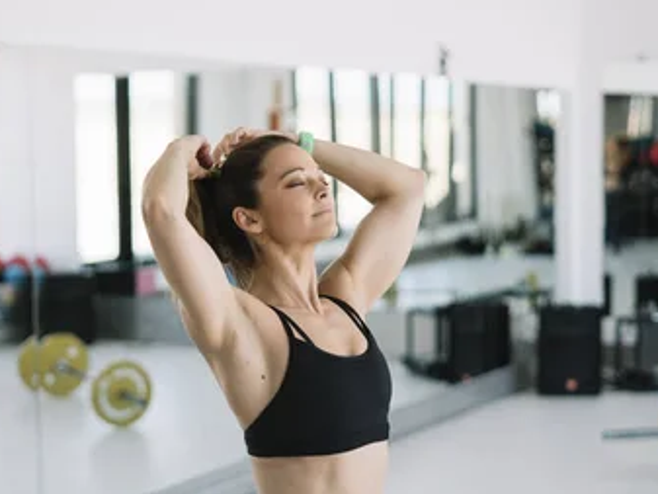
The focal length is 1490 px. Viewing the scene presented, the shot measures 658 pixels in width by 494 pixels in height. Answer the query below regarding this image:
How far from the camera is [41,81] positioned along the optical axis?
576 cm

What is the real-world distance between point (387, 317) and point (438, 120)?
1.19 m

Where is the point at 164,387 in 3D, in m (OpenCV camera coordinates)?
(-0.73, 0.62, 6.59)

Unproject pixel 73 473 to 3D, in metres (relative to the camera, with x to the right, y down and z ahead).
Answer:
(-1.02, 0.91, 5.94)

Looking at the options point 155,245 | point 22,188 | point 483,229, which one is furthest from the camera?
point 483,229

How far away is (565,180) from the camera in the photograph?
33.1 feet

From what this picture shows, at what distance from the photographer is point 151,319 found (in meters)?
6.43

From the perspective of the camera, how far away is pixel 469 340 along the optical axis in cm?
927

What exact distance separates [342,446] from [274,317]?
0.26 meters

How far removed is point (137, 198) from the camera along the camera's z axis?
6216 millimetres

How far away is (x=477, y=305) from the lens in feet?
30.8

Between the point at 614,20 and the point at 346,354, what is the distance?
7.71 meters

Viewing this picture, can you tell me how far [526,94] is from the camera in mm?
9695

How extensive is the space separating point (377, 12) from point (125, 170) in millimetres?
2202

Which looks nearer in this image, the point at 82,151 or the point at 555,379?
the point at 82,151

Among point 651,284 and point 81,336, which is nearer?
point 81,336

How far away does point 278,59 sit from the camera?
7102 mm

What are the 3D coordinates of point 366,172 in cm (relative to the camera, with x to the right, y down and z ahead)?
(7, -15, 300)

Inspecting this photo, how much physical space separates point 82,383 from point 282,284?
3461 mm

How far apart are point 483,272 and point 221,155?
6824 millimetres

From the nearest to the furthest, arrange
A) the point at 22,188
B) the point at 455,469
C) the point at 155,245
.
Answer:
1. the point at 155,245
2. the point at 22,188
3. the point at 455,469

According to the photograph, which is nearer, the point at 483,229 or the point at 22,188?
the point at 22,188

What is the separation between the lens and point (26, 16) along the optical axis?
557 centimetres
